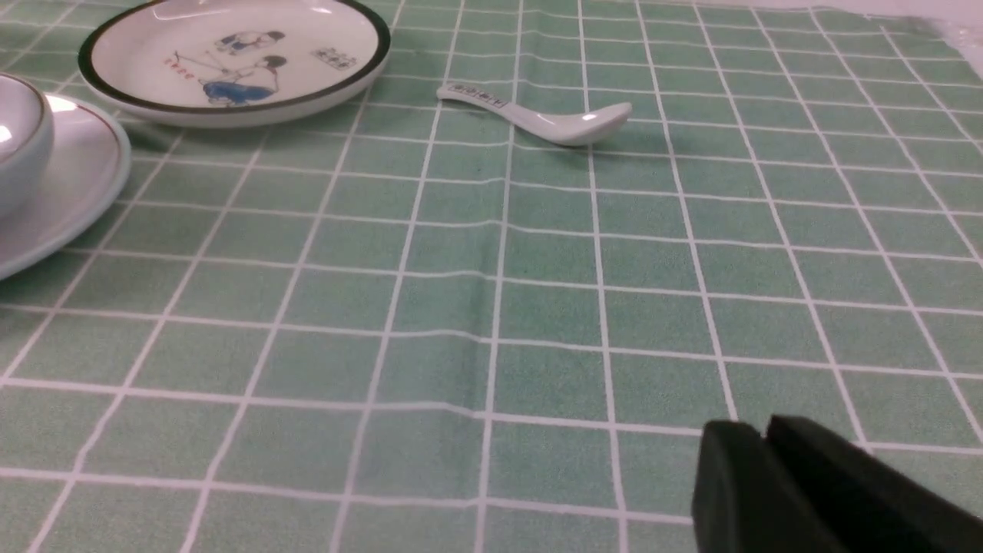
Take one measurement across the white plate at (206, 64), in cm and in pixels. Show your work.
True span ≈ 18.1 cm
Edge pixels: (79, 64), (384, 64)
Span in the image = 384 − 79 = 305 px
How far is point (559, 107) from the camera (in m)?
0.455
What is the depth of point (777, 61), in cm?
51.7
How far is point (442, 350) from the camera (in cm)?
29.8
